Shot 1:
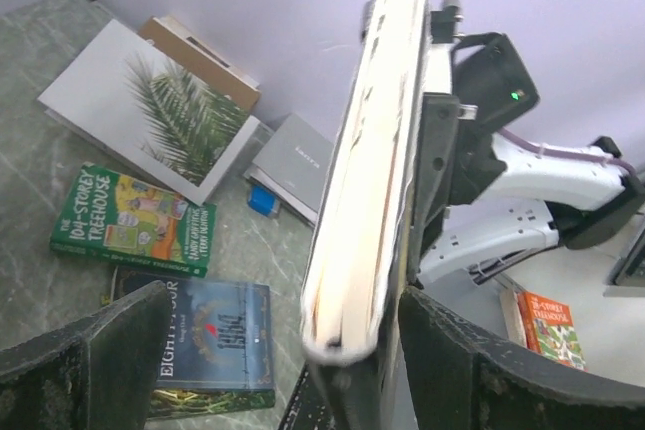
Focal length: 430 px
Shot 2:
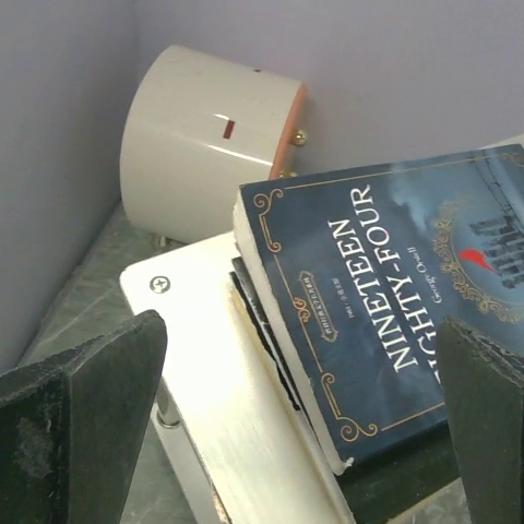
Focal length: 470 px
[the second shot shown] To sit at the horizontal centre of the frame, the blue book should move left.
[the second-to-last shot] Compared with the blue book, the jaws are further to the right in the image.
